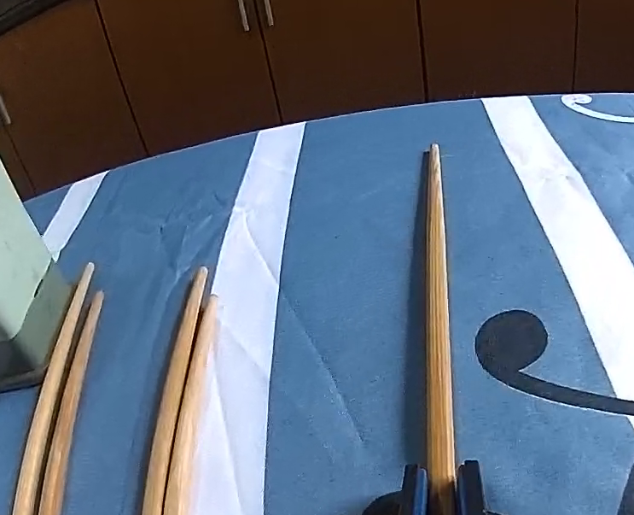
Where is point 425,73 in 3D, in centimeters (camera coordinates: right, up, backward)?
(25.6, 48.4, -129.3)

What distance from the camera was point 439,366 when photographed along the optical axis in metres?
0.14

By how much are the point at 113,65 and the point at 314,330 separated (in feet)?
4.25

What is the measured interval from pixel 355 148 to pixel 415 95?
1150mm

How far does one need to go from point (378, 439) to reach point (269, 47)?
4.101 ft

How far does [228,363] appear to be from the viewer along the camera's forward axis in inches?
6.83

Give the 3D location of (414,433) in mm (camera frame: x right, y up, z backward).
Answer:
(26, -48, -136)

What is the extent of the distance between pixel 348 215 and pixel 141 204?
0.401 ft

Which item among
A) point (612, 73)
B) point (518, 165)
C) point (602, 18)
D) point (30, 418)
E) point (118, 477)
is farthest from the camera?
point (612, 73)

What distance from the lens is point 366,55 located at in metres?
1.26

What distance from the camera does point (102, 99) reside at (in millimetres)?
1283

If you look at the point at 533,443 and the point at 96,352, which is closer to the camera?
the point at 533,443

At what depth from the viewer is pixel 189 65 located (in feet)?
4.11

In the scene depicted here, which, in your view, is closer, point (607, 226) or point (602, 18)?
point (607, 226)

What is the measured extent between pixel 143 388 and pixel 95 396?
2.2cm

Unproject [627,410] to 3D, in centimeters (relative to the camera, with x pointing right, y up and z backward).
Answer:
(8.6, -4.1, -12.4)

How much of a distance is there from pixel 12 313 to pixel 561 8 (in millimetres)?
1386

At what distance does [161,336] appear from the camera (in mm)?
193

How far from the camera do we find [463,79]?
130.4 centimetres

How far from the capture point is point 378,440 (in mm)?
137

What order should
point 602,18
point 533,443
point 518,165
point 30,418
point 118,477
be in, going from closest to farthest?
1. point 533,443
2. point 118,477
3. point 30,418
4. point 518,165
5. point 602,18

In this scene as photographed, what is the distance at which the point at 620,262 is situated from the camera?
0.557 feet

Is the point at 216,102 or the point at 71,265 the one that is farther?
the point at 216,102
